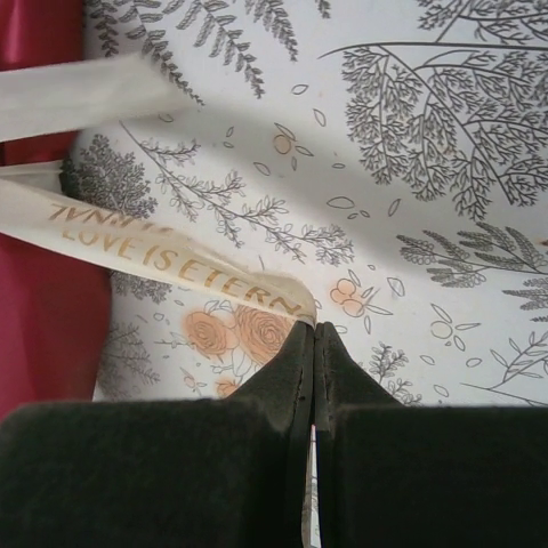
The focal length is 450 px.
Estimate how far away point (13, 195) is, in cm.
17.6
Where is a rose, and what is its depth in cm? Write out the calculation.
Location: (209, 333)
Opposite edges: (196, 312), (222, 354)
Span in pixels = √((222 - 196)² + (354 - 312)²) = 49 px
Actual span ≈ 2.6 cm
Depth = focal length · actual span / span in pixels = 450 · 2.6 / 49 = 23.9 cm
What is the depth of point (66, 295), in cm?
22.3
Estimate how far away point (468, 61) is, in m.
0.133
